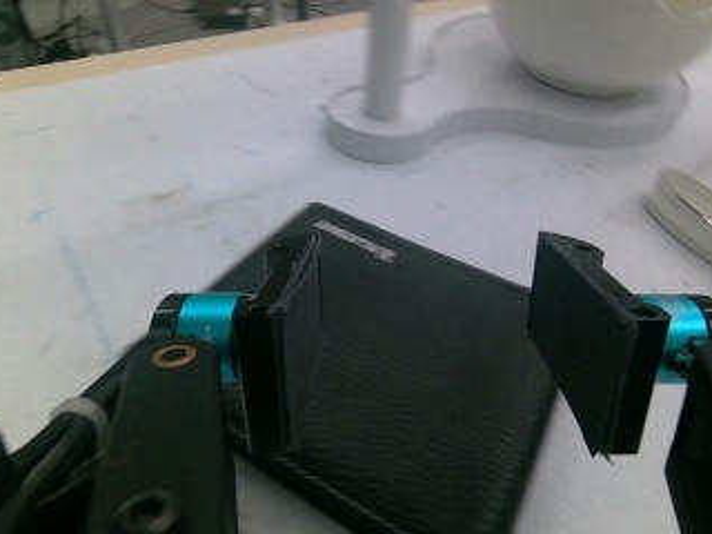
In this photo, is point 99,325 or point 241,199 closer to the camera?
point 99,325

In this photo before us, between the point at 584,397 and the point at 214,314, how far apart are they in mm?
67

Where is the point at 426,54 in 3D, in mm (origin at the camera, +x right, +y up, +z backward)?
(46, 139, -312)

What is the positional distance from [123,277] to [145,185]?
5.5 cm

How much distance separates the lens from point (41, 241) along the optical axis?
0.634 feet

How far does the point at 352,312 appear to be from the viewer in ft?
0.52

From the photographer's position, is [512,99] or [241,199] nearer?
[241,199]

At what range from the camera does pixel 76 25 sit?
65.42 inches

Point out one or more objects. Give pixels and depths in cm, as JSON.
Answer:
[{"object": "bowl", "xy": [606, 36], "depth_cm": 23.1}, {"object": "white stand", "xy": [492, 114], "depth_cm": 26.1}]

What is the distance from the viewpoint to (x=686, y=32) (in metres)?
0.23

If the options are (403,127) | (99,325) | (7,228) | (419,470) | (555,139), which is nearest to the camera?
(419,470)

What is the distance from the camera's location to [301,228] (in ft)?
0.64

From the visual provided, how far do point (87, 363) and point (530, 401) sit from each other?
13.6 cm

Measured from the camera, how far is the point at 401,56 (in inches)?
8.95

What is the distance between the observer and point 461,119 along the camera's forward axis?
25.7 centimetres

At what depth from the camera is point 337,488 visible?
120 mm

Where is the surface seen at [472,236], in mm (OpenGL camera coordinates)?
(51, 13, -206)

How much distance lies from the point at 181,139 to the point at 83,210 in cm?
6.2
